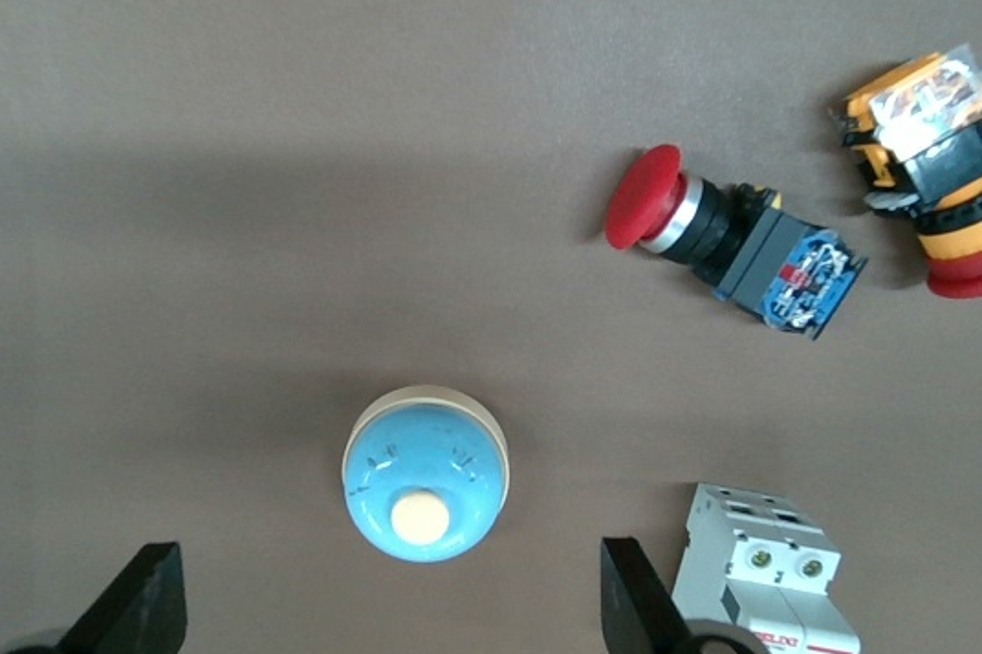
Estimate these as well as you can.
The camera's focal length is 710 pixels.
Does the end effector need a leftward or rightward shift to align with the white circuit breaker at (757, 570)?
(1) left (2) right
(2) right

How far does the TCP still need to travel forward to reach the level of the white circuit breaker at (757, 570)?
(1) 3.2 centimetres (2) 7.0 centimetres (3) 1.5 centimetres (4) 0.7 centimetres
(2) 7.0 centimetres

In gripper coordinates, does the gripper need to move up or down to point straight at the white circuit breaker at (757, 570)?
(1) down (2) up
(1) down

